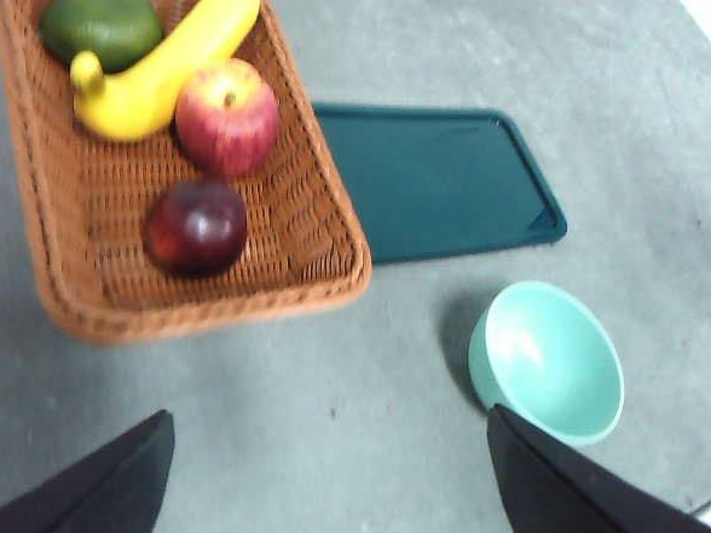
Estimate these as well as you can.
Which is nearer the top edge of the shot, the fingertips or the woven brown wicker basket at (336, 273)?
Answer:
the woven brown wicker basket at (336, 273)
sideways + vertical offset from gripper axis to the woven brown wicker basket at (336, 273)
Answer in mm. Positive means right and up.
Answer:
1, -46
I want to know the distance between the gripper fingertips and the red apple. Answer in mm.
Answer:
281
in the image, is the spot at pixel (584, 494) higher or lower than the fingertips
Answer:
lower
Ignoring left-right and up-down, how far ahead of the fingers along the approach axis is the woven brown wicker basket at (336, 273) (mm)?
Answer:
240
